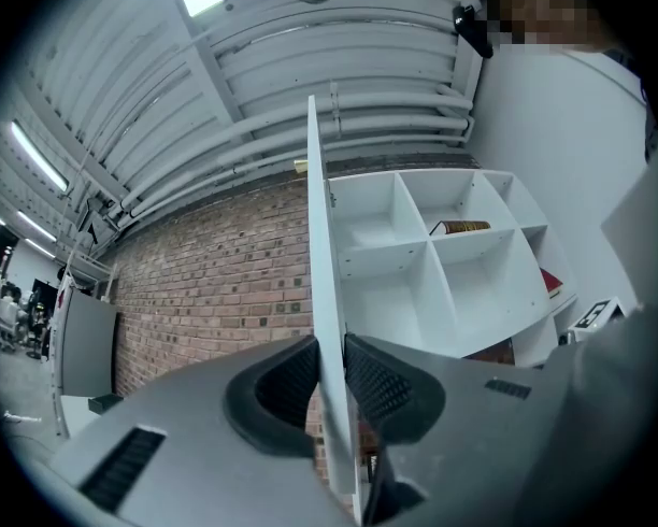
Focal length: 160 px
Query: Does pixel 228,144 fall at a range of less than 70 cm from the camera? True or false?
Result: False.
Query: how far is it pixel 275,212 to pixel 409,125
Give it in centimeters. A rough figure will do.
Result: 107 cm.
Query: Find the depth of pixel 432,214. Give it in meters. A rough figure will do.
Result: 0.71 m.
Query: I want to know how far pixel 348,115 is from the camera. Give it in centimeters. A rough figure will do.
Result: 103 cm.
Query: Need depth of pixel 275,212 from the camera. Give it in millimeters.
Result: 969 mm.
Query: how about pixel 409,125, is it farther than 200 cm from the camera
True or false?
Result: False.
